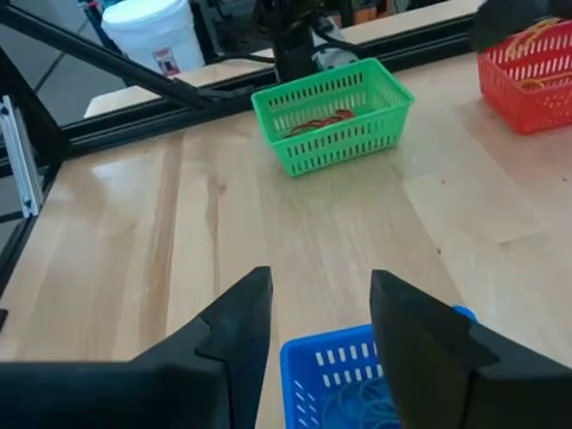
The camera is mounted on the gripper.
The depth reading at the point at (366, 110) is 46.9cm.
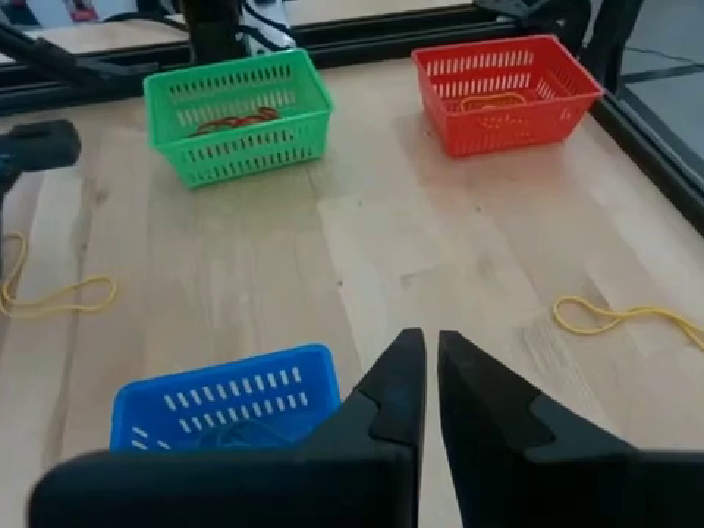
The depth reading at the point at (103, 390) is 31.9cm.
